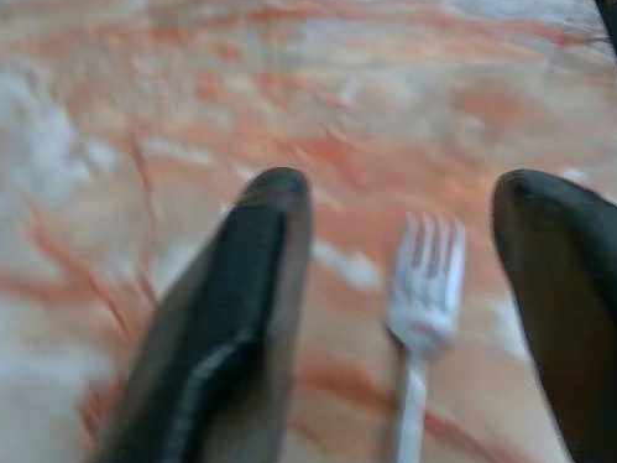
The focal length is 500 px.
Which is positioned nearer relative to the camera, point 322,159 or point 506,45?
point 322,159

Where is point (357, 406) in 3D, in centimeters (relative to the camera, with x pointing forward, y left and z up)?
(15.2, -1.5, -5.2)

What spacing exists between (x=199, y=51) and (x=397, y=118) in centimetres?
14.8

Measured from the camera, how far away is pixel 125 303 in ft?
0.588

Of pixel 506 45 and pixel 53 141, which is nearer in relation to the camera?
pixel 53 141

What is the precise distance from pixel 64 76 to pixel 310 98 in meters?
0.149

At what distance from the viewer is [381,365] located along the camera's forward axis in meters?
0.163

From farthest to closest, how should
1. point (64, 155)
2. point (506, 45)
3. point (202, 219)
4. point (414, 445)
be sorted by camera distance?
point (506, 45)
point (64, 155)
point (202, 219)
point (414, 445)

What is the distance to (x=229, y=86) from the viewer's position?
0.996 ft

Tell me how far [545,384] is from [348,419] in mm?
77

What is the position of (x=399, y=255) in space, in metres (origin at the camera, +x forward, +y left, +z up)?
(0.200, -0.036, -0.009)

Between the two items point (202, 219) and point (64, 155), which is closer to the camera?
point (202, 219)

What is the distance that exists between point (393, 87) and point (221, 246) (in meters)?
0.269

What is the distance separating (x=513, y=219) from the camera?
94mm

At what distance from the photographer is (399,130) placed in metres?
0.274

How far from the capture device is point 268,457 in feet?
0.244

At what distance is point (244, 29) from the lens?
1.222 ft

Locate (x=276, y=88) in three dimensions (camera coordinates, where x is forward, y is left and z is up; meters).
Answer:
(0.304, 0.020, 0.087)

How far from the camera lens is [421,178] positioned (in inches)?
9.52

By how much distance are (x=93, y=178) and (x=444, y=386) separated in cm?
17.4

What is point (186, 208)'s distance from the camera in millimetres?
218

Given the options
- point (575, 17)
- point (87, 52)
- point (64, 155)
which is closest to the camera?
point (64, 155)

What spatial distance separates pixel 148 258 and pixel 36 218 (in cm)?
5.5
